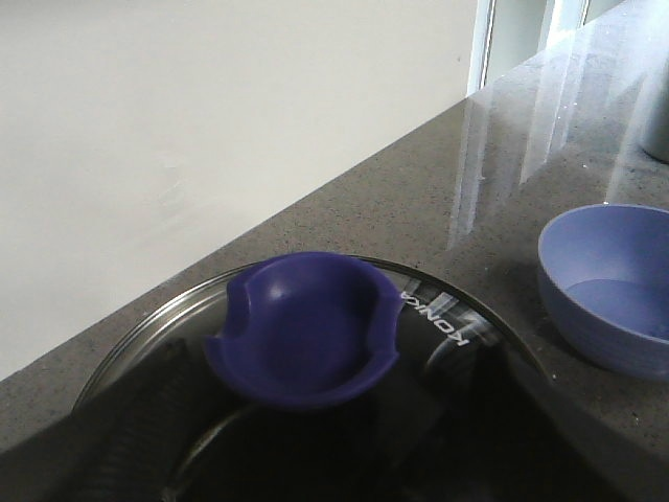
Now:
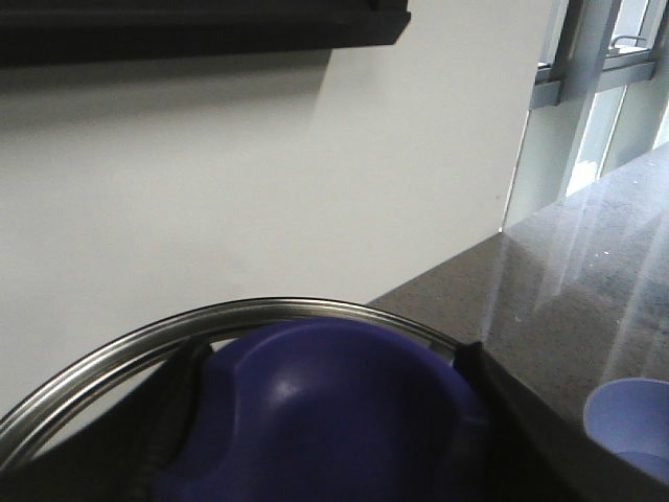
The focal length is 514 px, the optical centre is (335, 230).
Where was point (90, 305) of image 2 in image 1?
[4, 195]
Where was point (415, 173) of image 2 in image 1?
[358, 32]
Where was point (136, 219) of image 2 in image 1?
[31, 94]
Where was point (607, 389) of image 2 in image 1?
[566, 222]
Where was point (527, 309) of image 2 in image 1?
[492, 167]
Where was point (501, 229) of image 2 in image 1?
[467, 95]
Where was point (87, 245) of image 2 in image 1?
out of view
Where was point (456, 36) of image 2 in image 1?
out of view
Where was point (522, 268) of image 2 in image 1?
[487, 129]
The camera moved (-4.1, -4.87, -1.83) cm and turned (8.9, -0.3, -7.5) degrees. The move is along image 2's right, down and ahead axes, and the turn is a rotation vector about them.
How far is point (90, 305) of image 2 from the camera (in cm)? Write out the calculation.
Same point in image 1: (4, 195)
Lens distortion: small
Without the rotation = (4, 195) rotated by (-8.9, 0.3, 7.5) degrees = (12, 232)
Parallax in x = 12 - 90 = -78 px
Pixels from centre = 12 - 335 = -323 px
Depth = (focal length * move right - pixels from centre * move ahead) / parallax = (514 * (-4.1) - (-323) * (-1.83)) / (-78) = (-2107.4 - 591.09) / (-78) = -2698.49 / (-78) = 34.6 cm
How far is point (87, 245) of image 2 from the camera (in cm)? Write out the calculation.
Same point in image 1: out of view, so can't triangulate
Depth by eye ~ 33.4 cm
